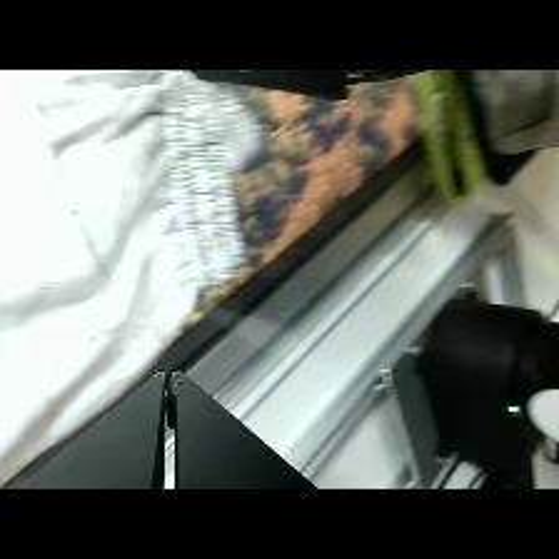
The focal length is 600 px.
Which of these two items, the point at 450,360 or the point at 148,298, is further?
the point at 450,360

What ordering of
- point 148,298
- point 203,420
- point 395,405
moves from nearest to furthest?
point 203,420
point 148,298
point 395,405

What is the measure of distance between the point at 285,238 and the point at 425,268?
16.6 centimetres

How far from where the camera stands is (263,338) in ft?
1.346

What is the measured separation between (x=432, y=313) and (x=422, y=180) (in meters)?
0.116

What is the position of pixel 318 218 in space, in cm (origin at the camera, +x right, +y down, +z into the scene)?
(4.4, -5.3, 43.8)

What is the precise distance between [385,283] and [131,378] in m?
0.233

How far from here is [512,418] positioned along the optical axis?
46.8 cm

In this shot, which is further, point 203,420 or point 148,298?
point 148,298

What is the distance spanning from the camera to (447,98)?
1.626 ft

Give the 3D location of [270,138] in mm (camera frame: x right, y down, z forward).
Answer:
(8, -100, 393)

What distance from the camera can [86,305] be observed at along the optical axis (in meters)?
0.323

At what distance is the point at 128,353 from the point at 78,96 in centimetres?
14.2

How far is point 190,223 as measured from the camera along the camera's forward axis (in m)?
0.360

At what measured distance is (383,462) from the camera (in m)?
0.509

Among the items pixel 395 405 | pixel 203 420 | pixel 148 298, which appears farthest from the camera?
pixel 395 405

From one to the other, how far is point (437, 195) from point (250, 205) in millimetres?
219

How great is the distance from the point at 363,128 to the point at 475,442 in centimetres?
27.9

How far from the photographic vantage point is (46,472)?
102mm

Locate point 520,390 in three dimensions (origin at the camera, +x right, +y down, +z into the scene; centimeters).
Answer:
(20.1, 7.7, 45.8)

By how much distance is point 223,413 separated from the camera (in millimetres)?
133

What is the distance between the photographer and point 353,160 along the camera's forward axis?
45.5 cm
